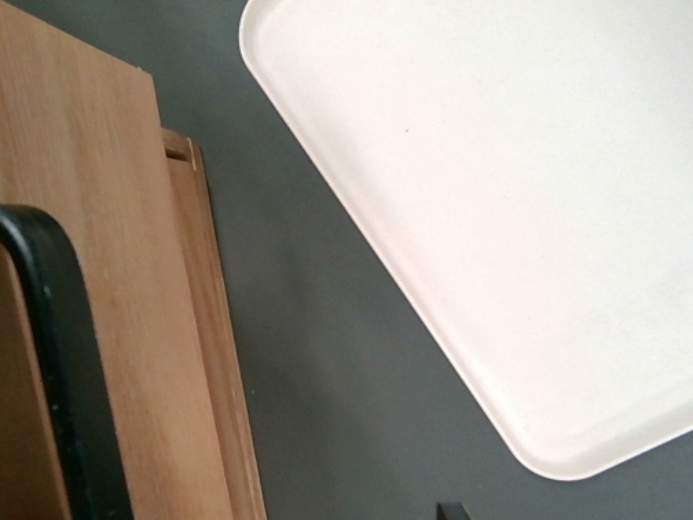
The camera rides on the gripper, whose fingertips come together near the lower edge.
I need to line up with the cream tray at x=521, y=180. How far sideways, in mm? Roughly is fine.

Roughly 140mm right.

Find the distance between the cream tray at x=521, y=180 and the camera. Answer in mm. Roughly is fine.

Close to 324mm.

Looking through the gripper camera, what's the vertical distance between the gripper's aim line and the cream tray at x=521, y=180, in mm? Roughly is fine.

Shift 122mm up to line up.

